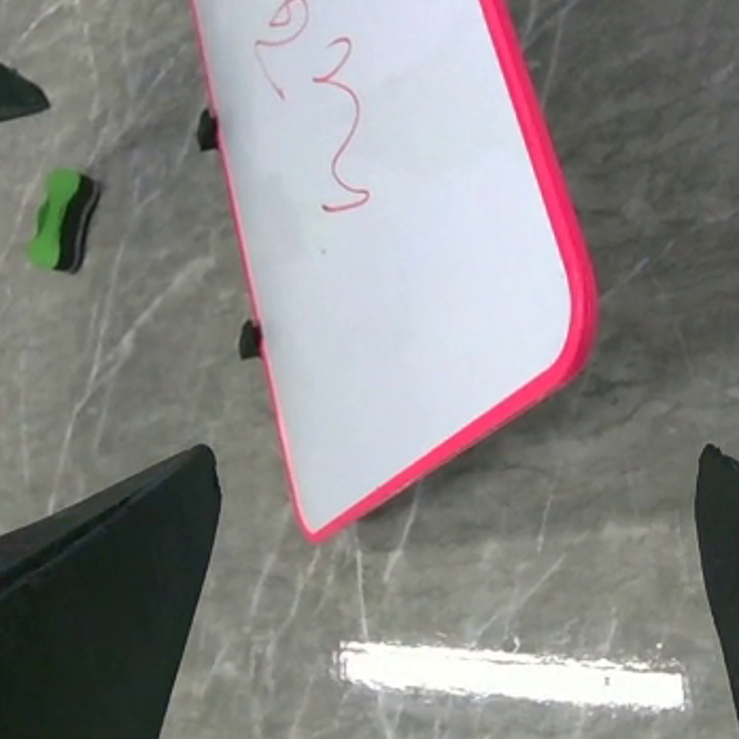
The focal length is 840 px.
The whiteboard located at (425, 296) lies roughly 15.7cm from the fingertips.
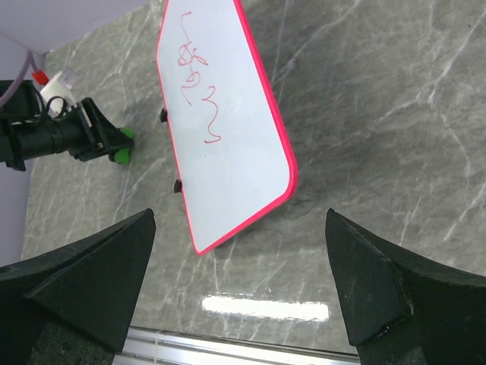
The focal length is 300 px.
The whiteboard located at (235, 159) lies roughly 18.5cm from the fingertips.
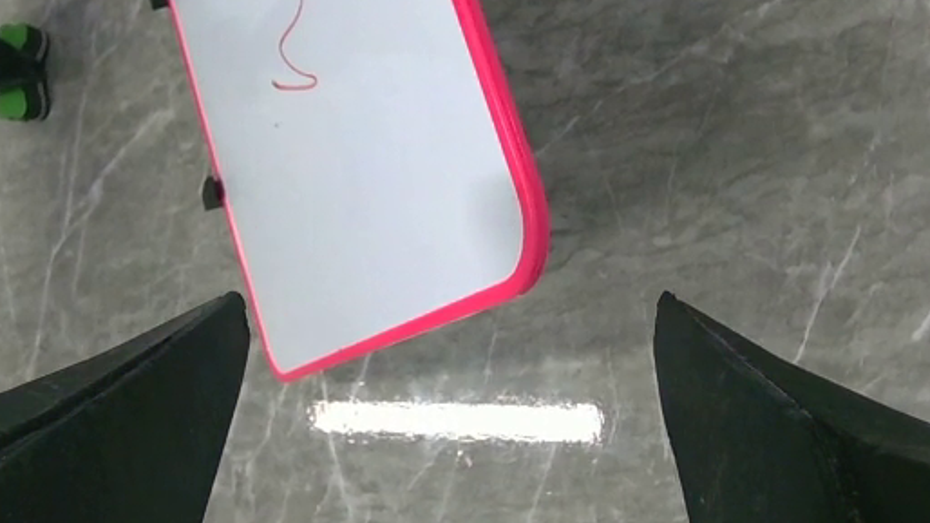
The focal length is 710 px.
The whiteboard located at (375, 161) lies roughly 12.4cm from the fingertips.
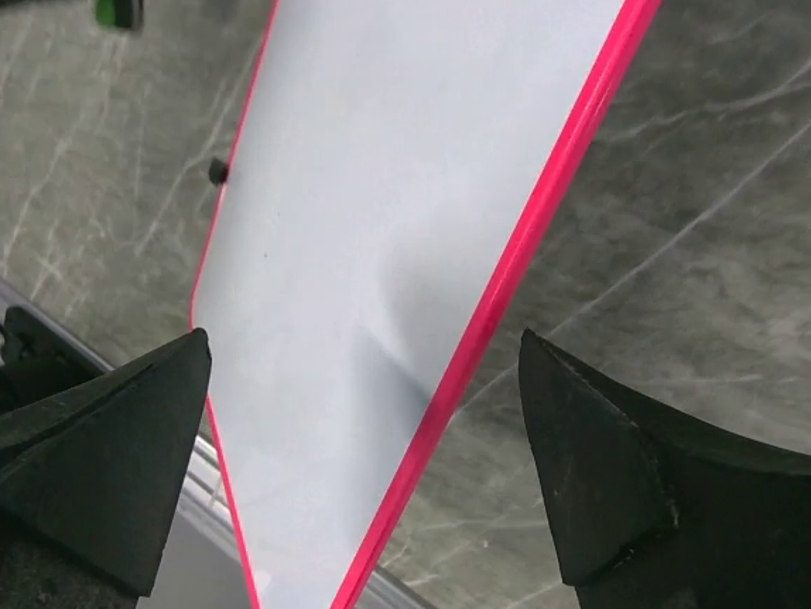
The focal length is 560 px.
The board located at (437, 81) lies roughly 9.2cm from the fingertips.
